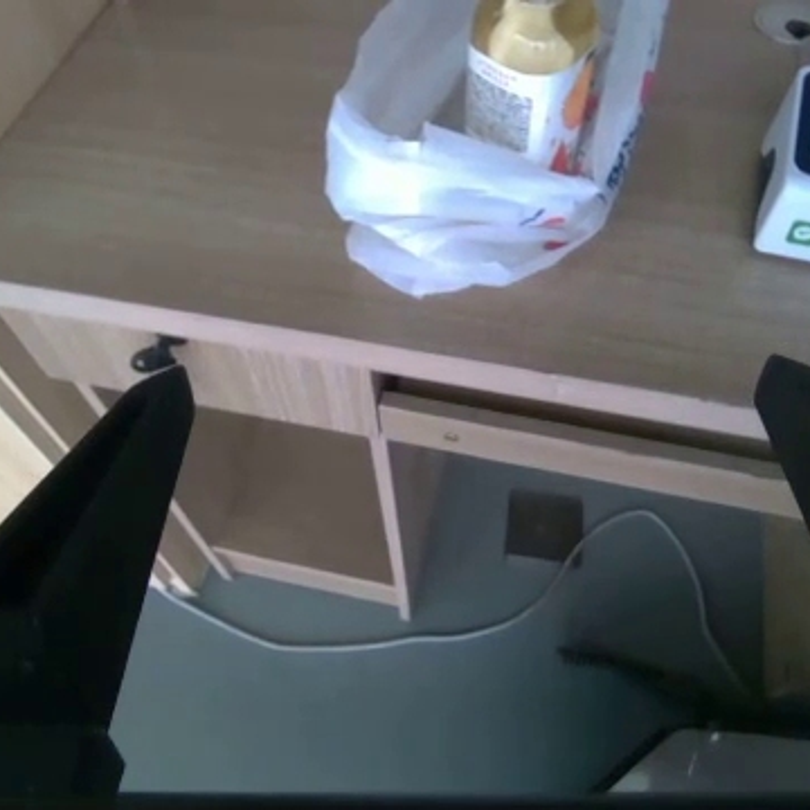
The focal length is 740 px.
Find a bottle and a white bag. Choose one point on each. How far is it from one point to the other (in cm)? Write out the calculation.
Bottle: pixel (534, 34), depth ≈ 38.3 cm
White bag: pixel (464, 214), depth ≈ 43.3 cm
Offset in the image plane ≈ 8.7 cm
Depth offset = 43.3 - 38.3 = 5.0 cm
Total distance = √(offset in the image plane² + depth offset²) = √(8.7² + 5.0²) = 10.0 cm
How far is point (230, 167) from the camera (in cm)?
54.7
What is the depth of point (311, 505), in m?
1.063
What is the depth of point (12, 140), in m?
0.568
